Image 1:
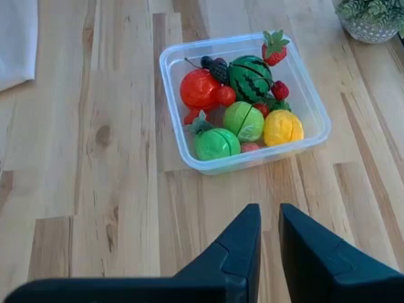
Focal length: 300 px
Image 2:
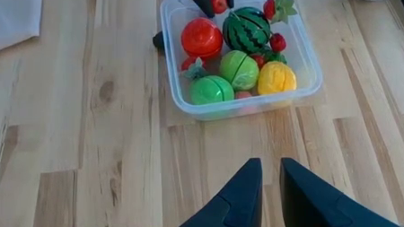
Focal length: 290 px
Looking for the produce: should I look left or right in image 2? right
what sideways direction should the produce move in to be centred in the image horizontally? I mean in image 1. left
